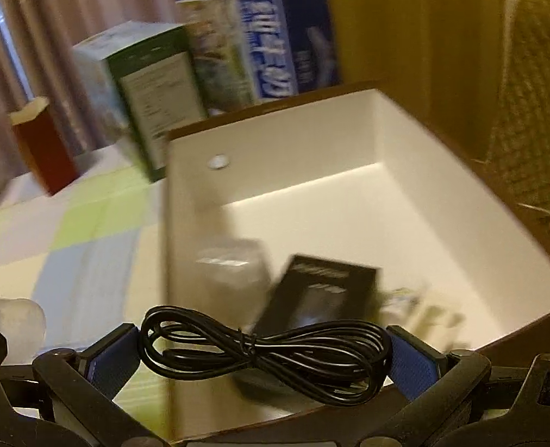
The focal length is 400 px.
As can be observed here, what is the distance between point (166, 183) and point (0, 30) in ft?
4.416

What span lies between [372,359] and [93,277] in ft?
1.339

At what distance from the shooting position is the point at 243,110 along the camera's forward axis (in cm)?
43.1

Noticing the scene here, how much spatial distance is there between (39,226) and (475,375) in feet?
2.066

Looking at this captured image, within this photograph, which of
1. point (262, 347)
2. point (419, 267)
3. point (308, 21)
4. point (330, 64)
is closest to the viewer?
point (262, 347)

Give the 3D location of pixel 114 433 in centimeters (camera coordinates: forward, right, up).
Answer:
(5.9, -2.7, -3.5)

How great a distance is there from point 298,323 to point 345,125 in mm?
262

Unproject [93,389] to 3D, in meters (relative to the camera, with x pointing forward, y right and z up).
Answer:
(0.071, -0.036, -0.033)

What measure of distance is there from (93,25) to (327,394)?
4.923 feet

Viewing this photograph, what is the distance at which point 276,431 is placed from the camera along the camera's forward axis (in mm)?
160

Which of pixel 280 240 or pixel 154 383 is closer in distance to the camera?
pixel 154 383

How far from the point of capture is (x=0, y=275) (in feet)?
1.586

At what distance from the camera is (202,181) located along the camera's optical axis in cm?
47.3

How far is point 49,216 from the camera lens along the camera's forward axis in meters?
0.571

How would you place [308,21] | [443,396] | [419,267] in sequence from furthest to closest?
1. [308,21]
2. [419,267]
3. [443,396]

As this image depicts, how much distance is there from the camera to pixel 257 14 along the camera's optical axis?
0.498 meters

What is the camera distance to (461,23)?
0.694 meters

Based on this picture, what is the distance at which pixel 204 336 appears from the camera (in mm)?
132

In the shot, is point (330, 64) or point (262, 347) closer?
point (262, 347)

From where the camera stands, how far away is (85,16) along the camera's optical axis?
1207 mm

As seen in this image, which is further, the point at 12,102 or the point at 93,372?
the point at 12,102

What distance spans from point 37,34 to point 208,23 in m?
0.999

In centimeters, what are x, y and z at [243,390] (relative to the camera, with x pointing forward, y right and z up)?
(28.2, -2.2, -12.2)
